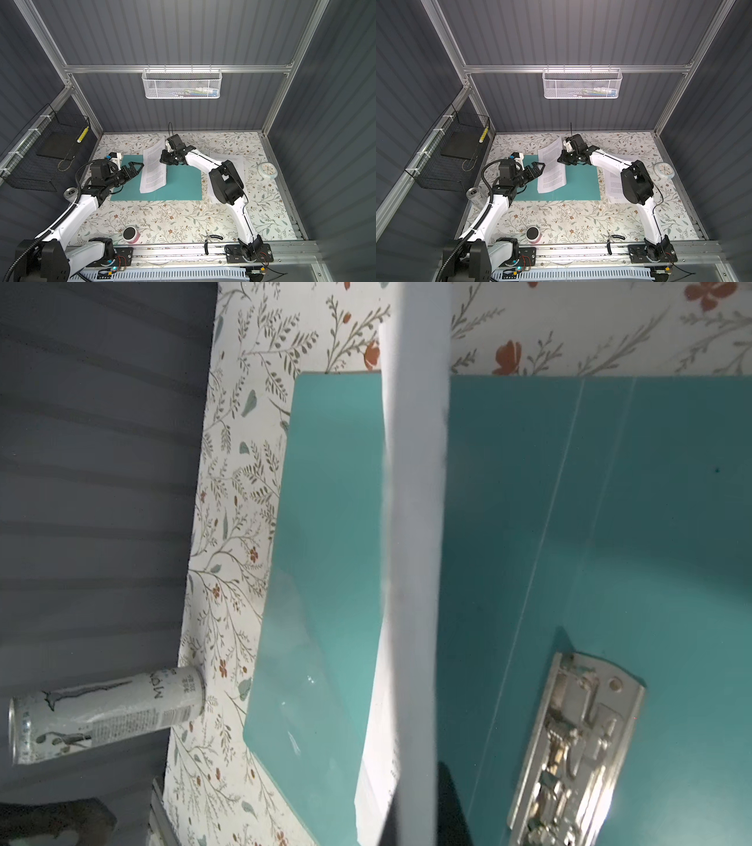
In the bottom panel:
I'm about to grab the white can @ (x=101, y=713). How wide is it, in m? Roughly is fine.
0.05 m.

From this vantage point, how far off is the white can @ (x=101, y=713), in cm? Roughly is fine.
36 cm.

